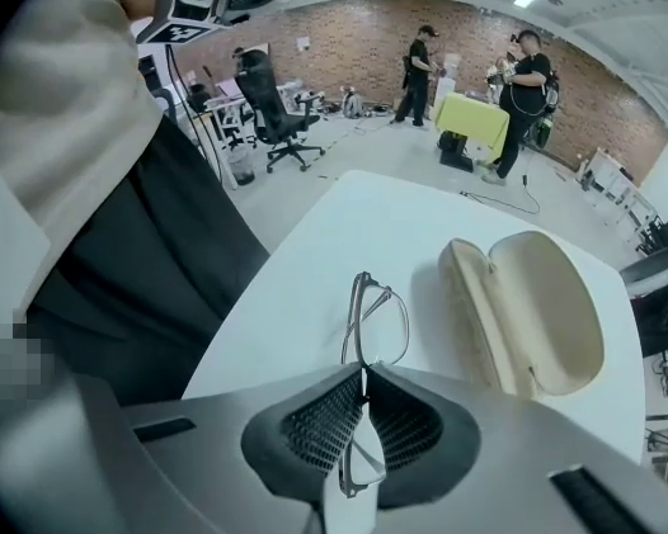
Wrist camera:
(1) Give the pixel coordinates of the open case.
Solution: x=532, y=310
